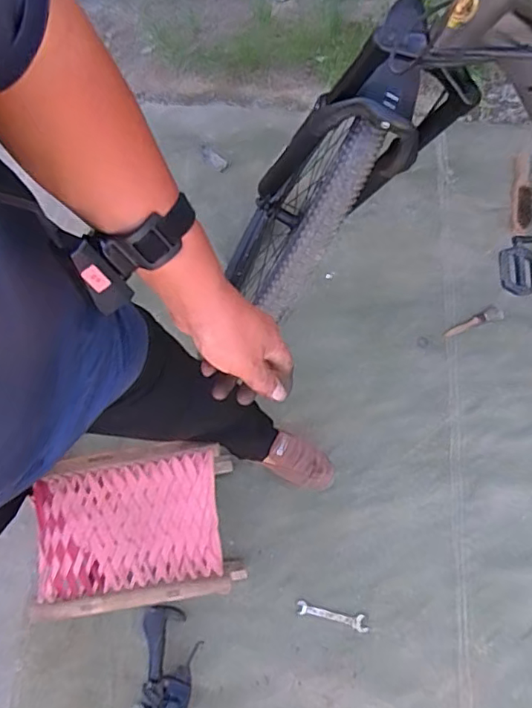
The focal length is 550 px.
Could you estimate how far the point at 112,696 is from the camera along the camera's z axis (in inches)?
43.25

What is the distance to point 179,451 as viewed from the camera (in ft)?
3.041

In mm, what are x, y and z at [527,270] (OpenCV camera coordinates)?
(487, -156, 1025)

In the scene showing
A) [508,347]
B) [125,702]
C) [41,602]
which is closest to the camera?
[41,602]

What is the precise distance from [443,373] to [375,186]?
57.8cm

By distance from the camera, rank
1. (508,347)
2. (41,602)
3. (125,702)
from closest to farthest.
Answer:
1. (41,602)
2. (125,702)
3. (508,347)

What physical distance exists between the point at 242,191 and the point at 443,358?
0.657 meters

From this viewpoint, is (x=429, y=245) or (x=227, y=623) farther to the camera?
(x=429, y=245)

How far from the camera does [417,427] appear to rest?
1.230 metres

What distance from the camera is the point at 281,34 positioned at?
1537mm

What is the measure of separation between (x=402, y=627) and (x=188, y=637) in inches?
17.25

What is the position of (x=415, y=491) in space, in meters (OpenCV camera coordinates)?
(0.327, 0.301, 1.201)

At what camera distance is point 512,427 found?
1.234 metres

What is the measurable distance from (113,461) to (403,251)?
34.37 inches

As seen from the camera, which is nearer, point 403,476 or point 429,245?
point 403,476

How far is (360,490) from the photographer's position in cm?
120.3

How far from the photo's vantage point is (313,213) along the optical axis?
743 mm

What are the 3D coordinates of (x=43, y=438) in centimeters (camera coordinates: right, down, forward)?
(-18.5, 7.0, 45.7)

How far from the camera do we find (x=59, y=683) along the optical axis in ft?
3.638

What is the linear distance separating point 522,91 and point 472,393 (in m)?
0.724

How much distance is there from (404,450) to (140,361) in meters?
0.786

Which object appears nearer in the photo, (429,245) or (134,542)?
(134,542)

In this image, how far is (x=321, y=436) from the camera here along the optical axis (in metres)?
1.225
